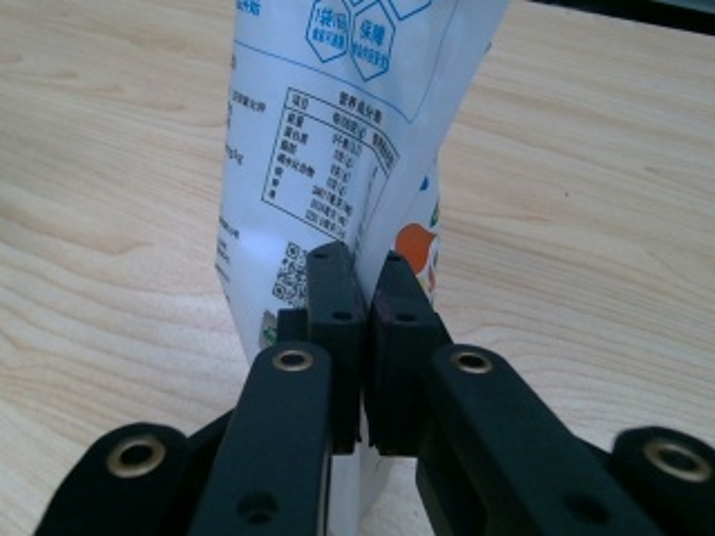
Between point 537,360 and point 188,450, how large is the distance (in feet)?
0.530

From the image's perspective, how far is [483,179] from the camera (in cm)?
25.4

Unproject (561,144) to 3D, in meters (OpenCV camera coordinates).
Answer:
(0.111, -0.068, 0.277)

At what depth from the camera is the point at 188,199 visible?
233 millimetres

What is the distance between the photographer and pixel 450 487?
68 mm

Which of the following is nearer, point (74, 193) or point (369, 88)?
point (369, 88)

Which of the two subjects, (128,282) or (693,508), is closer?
(693,508)

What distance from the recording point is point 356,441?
8.5 cm

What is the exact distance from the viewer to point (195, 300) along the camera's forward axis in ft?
0.647

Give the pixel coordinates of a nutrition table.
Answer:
(342, 135)

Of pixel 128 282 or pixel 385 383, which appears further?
pixel 128 282

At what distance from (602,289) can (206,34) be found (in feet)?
0.977

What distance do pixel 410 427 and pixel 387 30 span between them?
0.071m

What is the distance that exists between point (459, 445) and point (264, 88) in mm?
87

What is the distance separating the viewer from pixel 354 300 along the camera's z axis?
87 millimetres

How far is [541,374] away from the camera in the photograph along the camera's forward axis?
189mm

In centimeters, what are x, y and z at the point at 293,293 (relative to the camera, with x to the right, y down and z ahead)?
(-1.7, 0.7, 12.7)

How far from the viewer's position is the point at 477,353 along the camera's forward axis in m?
0.076
